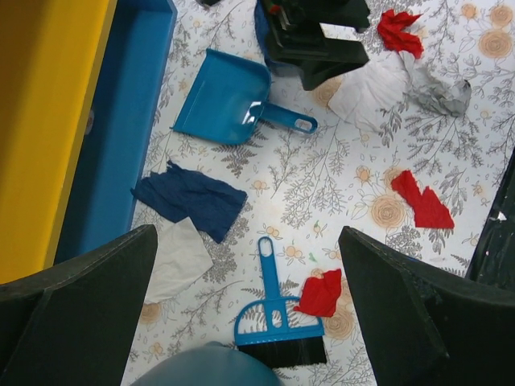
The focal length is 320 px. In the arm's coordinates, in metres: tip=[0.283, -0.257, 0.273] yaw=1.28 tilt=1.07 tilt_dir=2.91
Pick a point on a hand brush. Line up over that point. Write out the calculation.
Hand brush: pixel (283, 346)
Where the gripper would land: (271, 248)
Error right in the image: about 0.014 m
Error up in the image: about -0.116 m
Image right, in the arm's axes = (cos(yaw), sin(yaw)) = (cos(1.28), sin(1.28)) = (0.287, 0.958)
Image up, in the arm's axes = (-sin(yaw), cos(yaw)) = (-0.958, 0.287)
Move = error right * image right + error up * image up = 0.014 * (0.287, 0.958) + (-0.116) * (-0.958, 0.287) = (0.115, -0.020) m
Target = tip + move = (0.283, -0.257) + (0.115, -0.020) = (0.398, -0.277) m
Distance to move = sqrt(0.115^2 + (-0.020)^2) = 0.117 m
Lined up to begin with (within 0.02 m)? 0.117 >= 0.02, so no
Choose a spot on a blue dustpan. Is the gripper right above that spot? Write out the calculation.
Blue dustpan: pixel (226, 102)
Where the gripper would land: (271, 248)
Error right in the image: about -0.060 m
Error up in the image: about 0.195 m
Image right, in the arm's axes = (cos(yaw), sin(yaw)) = (cos(1.28), sin(1.28)) = (0.287, 0.958)
Image up, in the arm's axes = (-sin(yaw), cos(yaw)) = (-0.958, 0.287)
Move = error right * image right + error up * image up = -0.060 * (0.287, 0.958) + 0.195 * (-0.958, 0.287) = (-0.204, -0.002) m
Target = tip + move = (0.283, -0.257) + (-0.204, -0.002) = (0.079, -0.259) m
Distance to move = sqrt((-0.204)^2 + (-0.002)^2) = 0.204 m
Lined up (within 0.02 m)? 0.204 >= 0.02, so no
